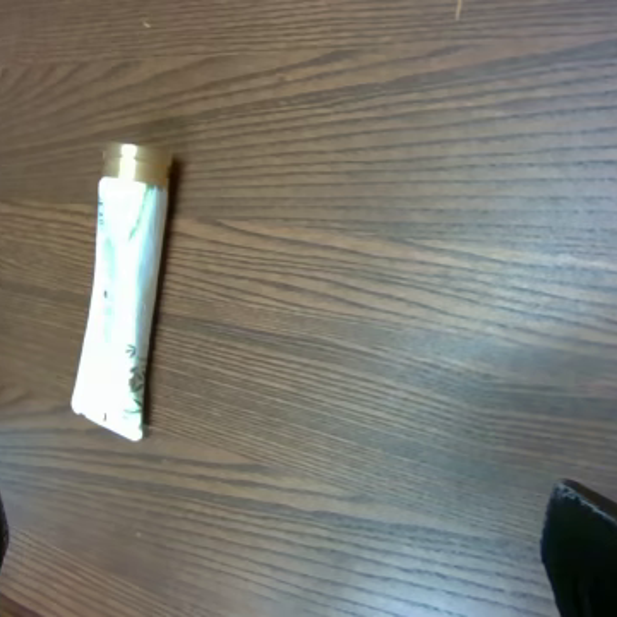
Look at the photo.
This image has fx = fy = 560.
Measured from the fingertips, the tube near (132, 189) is 328 mm away.
